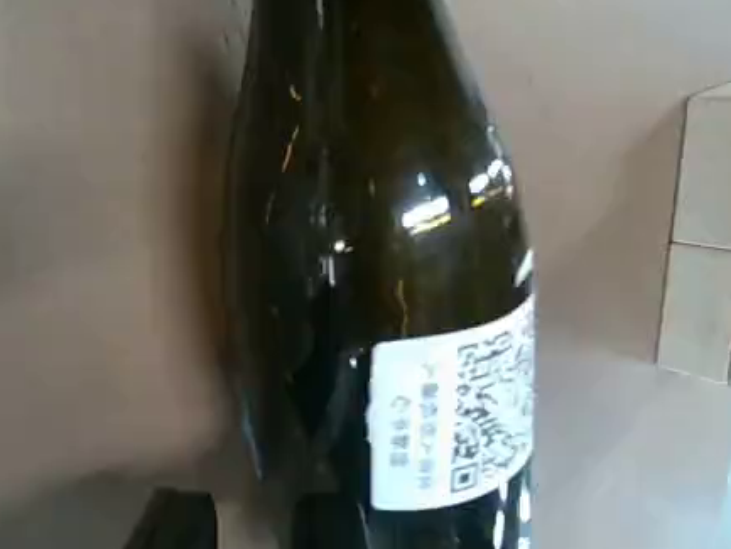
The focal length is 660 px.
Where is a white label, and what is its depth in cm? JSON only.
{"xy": [451, 392], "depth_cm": 15.3}
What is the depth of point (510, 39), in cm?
27.8
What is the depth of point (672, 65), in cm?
39.6
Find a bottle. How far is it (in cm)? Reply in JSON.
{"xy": [394, 282], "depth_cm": 14.3}
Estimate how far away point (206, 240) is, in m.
0.20
